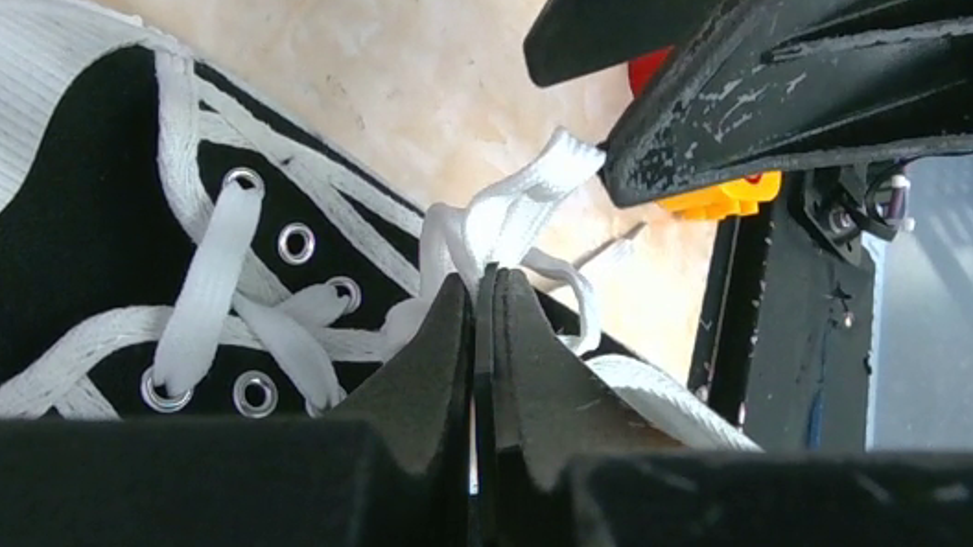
Prompt: Left or right of the gripper: the shoe?
Response: left

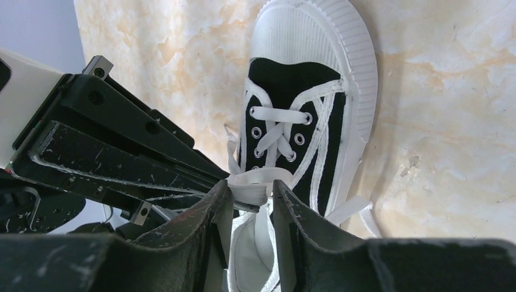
Prompt: Left or right of the gripper: the shoe?
Response: right

